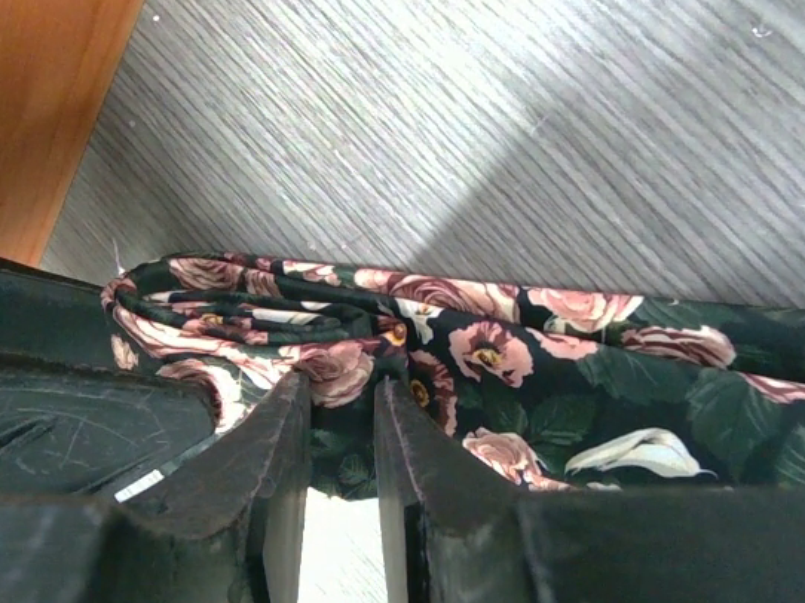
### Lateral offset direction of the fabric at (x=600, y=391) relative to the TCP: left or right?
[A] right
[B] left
A

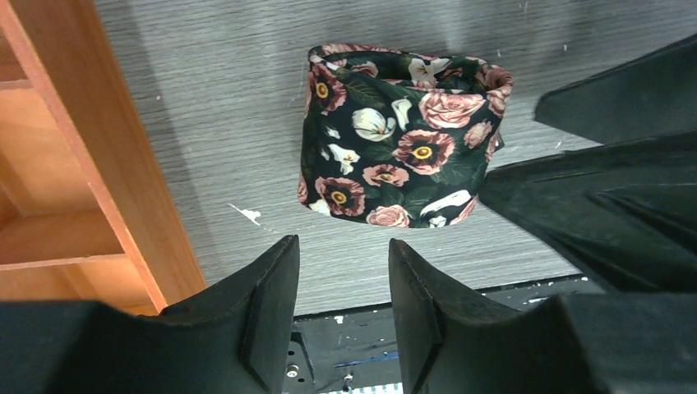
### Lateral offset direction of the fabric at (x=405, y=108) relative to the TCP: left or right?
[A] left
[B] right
B

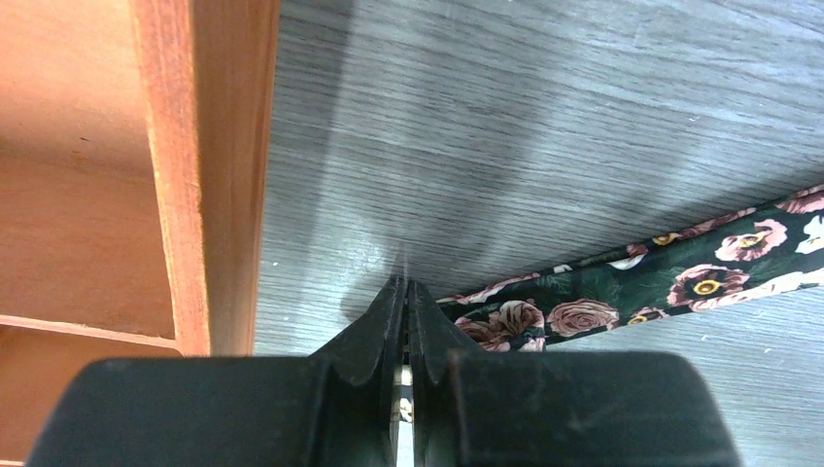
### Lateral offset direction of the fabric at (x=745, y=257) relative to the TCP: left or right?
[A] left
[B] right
B

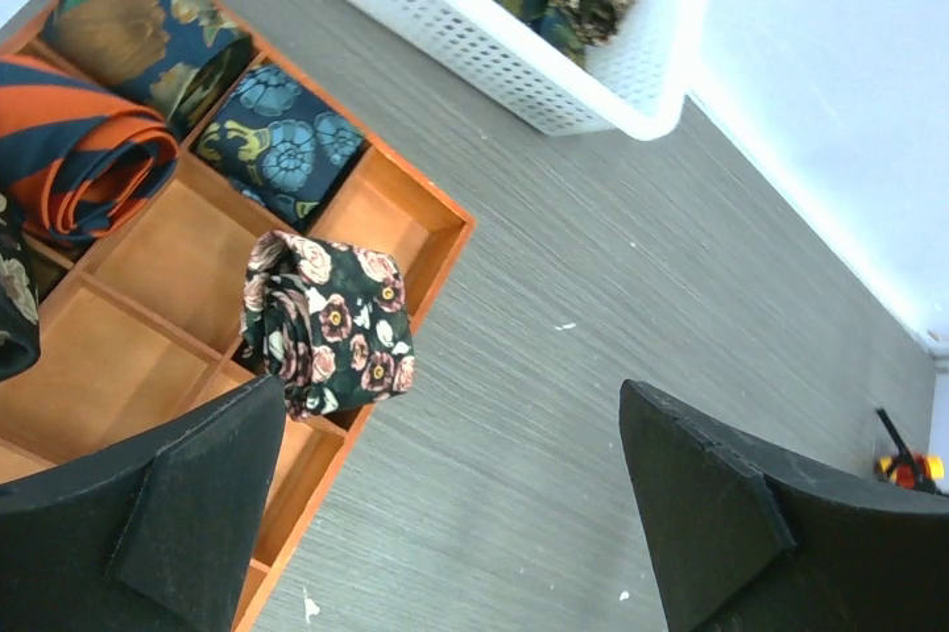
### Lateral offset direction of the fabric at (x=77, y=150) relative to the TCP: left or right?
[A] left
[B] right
A

